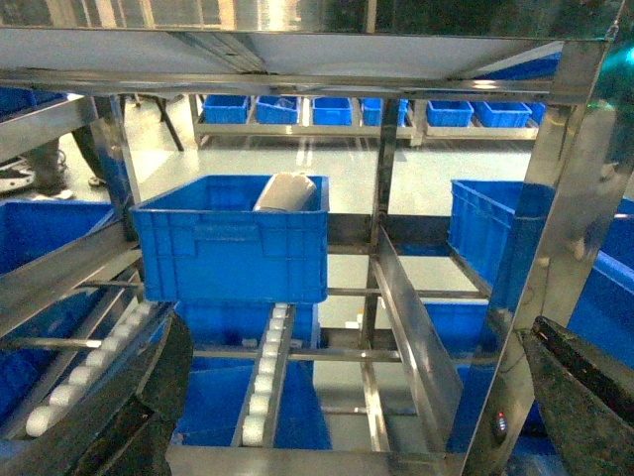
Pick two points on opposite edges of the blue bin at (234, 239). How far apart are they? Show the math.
True size ≈ 30.3 cm
Edge pixels: (140, 239), (326, 239)
Apparent size = 326 − 140 = 186 px
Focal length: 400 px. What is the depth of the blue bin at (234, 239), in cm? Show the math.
Distance from the camera = focal length × true size ÷ apparent size = 400 × 30.3 ÷ 186 = 65.2 cm
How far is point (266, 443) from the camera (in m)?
0.423
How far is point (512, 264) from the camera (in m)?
0.253
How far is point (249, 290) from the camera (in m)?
0.677
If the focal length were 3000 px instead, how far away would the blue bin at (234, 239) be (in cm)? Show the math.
Distance from the camera = focal length × true size ÷ apparent size = 3000 × 30.3 ÷ 186 = 488.7 cm
